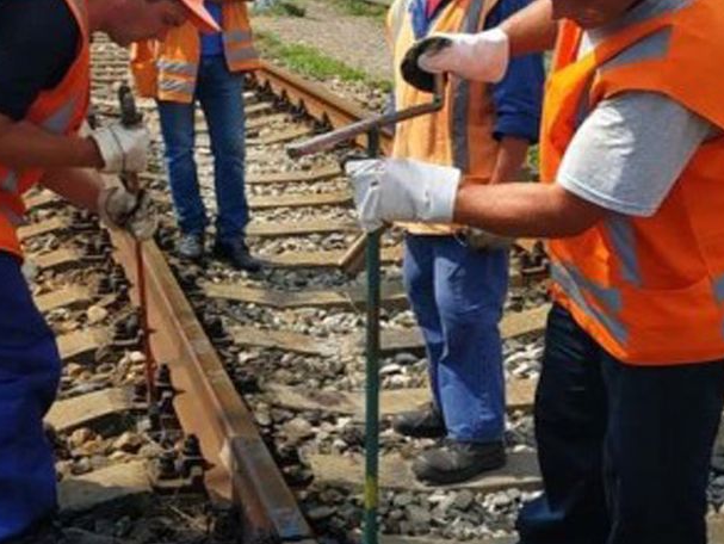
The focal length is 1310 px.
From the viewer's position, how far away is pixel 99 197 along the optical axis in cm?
386

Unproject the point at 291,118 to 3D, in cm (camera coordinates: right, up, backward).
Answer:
(-51, 111, -949)

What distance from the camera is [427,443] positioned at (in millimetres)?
4493

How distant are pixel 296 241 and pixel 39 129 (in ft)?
11.4

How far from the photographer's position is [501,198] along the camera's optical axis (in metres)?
2.79

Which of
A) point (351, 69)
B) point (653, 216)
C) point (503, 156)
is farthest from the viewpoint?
point (351, 69)

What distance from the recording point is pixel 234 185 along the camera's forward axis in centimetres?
628

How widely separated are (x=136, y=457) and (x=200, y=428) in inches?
11.7

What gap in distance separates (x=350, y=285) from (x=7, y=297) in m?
2.61

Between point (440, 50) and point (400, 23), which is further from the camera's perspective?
point (400, 23)

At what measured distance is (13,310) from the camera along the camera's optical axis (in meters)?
3.46

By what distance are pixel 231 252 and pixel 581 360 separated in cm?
322

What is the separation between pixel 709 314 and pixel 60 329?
319cm

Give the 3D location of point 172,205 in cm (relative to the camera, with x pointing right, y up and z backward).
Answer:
(-104, 36, -717)

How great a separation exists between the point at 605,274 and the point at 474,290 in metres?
1.14

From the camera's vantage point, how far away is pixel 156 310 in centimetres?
493

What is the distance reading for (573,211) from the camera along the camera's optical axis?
2.71 metres

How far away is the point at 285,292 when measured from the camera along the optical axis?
19.4 feet

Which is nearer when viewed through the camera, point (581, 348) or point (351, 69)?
point (581, 348)

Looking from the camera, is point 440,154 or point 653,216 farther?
point 440,154

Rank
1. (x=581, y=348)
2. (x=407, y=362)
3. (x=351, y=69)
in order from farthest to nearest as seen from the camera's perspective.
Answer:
(x=351, y=69) → (x=407, y=362) → (x=581, y=348)

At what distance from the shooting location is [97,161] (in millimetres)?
3472

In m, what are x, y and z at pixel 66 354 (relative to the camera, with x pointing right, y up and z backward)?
(-1.13, -0.32, -5.01)
